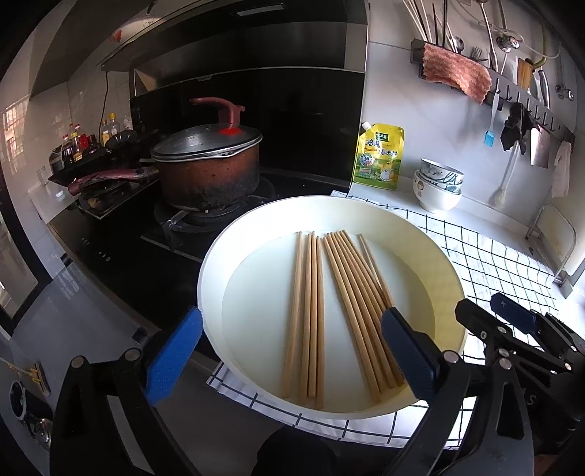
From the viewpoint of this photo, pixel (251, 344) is 21.2 centimeters away.
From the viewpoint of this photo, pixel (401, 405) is 11.4 centimeters away.
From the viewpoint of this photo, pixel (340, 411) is 16.0 centimeters away.
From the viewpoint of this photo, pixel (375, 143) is 53.3 centimeters away.
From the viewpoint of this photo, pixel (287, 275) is 28.9 centimeters away.
